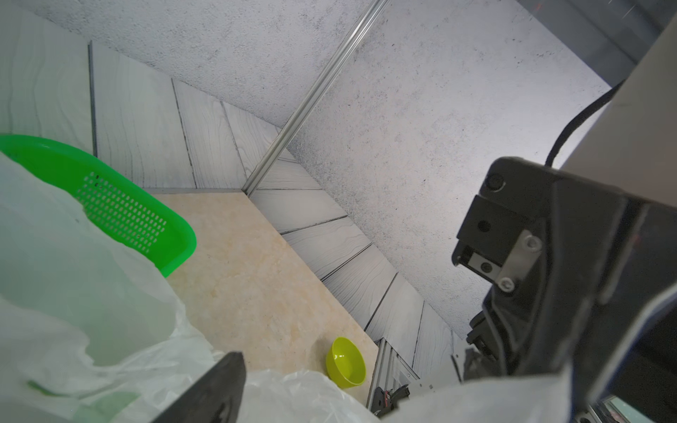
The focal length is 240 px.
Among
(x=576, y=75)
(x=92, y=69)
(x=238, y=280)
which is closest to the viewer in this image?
(x=92, y=69)

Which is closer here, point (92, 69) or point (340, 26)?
point (92, 69)

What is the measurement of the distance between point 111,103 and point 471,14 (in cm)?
85.9

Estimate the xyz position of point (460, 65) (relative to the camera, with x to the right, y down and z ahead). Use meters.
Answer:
(0.325, -0.426, 0.678)

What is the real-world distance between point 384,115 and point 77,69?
2.219 feet

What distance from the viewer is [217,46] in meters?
0.490

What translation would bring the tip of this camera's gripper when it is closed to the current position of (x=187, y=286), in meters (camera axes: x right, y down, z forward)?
(-0.306, 0.062, 0.360)

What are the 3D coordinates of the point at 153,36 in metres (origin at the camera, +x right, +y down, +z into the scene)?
(-0.330, -0.300, 0.404)

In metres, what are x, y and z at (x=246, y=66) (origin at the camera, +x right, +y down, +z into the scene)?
(-0.242, -0.356, 0.570)

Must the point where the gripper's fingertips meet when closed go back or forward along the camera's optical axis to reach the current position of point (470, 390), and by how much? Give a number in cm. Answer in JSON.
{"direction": "back", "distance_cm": 2.6}

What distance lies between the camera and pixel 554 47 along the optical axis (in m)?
0.612

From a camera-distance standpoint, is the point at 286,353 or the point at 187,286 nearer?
the point at 187,286

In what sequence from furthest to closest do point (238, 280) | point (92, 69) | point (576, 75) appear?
point (576, 75) > point (238, 280) > point (92, 69)

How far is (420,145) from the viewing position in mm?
751

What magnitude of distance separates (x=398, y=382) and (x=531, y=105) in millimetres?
816

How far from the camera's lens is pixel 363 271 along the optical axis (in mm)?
846

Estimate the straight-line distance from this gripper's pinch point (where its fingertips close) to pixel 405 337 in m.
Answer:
0.840

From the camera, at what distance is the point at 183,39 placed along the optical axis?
0.439 m

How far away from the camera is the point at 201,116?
1.893 feet

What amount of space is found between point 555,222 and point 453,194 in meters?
0.732

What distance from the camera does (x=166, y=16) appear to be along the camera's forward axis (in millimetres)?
399

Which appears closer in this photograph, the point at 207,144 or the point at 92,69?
the point at 92,69

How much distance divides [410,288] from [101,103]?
0.886 m

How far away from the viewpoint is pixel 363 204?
2.768 ft

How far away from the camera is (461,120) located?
2.311 ft

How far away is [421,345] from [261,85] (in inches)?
36.16

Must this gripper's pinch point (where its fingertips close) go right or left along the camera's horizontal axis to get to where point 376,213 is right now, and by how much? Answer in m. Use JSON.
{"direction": "right", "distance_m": 0.105}
